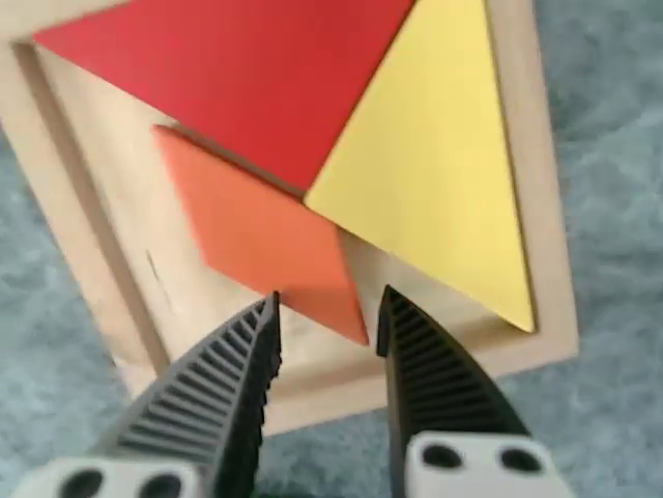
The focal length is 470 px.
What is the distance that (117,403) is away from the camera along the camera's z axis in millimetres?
140

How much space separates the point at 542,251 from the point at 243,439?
0.085 metres

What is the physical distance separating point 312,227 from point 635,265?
91 mm

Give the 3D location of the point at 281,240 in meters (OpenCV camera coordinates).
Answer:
(-0.012, -0.002, 0.117)

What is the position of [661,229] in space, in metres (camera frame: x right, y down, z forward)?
(0.090, -0.005, 0.127)

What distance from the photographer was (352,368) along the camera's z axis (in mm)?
132

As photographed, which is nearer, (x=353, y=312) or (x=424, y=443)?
(x=424, y=443)

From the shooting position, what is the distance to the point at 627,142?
121 millimetres

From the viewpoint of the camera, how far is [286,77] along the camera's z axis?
0.107m

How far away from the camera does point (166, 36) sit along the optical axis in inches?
4.10

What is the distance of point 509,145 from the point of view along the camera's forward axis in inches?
4.45

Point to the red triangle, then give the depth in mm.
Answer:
(250, 73), 107 mm

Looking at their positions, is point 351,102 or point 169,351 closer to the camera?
point 351,102

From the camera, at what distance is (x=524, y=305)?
4.87 inches

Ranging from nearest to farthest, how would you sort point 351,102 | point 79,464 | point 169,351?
1. point 79,464
2. point 351,102
3. point 169,351

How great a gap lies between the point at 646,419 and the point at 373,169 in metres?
0.116

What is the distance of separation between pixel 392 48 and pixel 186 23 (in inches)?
1.80

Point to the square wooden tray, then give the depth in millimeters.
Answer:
(518,348), 127 millimeters

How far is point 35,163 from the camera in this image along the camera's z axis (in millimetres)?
111
